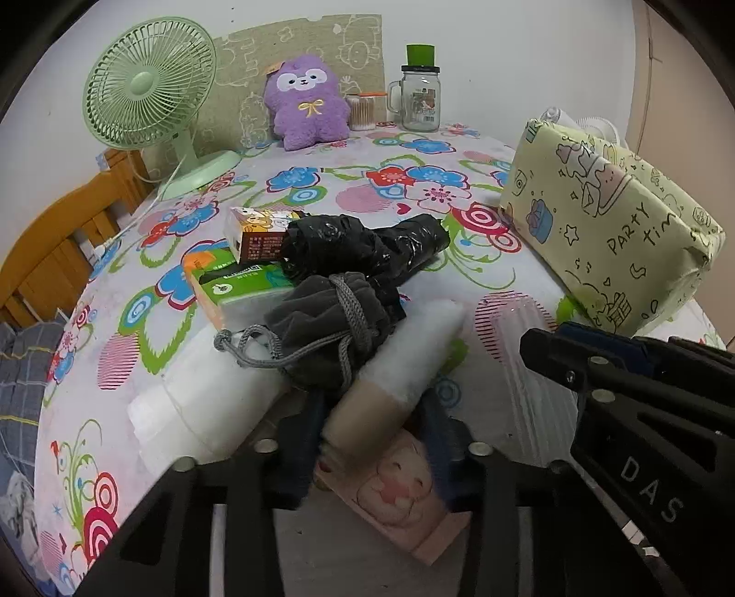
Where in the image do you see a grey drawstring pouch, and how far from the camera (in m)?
(326,331), 0.124 m

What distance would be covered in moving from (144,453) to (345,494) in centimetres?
9.9

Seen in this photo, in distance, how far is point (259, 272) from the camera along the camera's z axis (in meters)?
0.152

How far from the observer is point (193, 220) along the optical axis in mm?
281

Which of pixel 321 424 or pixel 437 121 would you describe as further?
pixel 437 121

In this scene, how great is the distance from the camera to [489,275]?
186 mm

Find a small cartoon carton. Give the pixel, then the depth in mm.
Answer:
[260,232], 150 mm

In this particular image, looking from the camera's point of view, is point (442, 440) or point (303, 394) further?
point (303, 394)

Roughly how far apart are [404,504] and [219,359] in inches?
4.17

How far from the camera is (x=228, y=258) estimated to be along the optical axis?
166 mm

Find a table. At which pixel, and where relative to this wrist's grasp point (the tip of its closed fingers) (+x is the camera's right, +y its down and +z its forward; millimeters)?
[381,152], offset (17, -284, 235)

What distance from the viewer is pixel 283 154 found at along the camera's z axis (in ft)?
1.332

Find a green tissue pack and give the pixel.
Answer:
[239, 287]

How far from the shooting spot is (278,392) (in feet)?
0.405

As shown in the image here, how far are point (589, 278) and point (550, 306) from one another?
0.113 ft

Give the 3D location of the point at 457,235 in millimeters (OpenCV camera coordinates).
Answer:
(71, -70, 217)

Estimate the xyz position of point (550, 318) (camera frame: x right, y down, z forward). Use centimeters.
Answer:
(11.8, -0.2, 15.8)

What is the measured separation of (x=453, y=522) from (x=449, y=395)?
63 mm

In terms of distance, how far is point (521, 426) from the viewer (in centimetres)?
11.8

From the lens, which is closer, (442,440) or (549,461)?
(442,440)

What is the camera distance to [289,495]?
0.204ft

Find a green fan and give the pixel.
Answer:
(149, 87)

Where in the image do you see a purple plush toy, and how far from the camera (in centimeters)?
(306, 108), 37.2 centimeters
